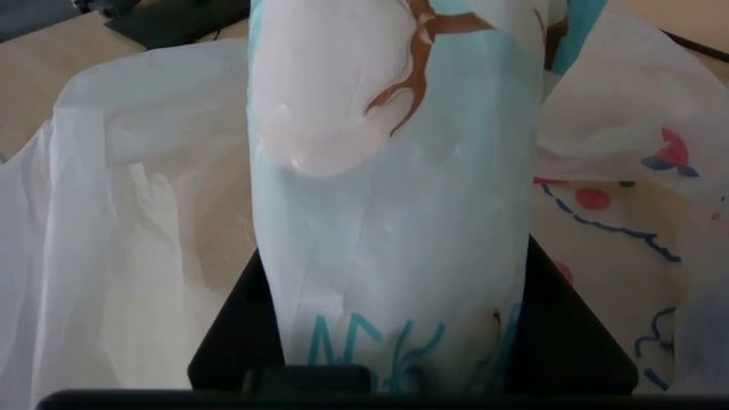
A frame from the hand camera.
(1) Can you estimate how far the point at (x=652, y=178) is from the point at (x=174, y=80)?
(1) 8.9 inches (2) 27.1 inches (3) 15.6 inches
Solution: 1
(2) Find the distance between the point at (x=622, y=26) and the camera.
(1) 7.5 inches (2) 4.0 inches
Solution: 1
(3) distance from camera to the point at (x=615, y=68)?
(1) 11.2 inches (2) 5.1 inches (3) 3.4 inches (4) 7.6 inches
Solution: 4
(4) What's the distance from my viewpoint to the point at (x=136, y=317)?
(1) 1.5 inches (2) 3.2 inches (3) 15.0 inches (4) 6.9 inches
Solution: 4
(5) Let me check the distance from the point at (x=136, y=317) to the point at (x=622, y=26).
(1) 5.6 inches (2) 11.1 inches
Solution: 2
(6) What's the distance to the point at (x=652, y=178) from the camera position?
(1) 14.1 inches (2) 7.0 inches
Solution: 2
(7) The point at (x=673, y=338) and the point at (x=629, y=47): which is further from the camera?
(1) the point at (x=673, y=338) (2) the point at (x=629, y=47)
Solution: 2
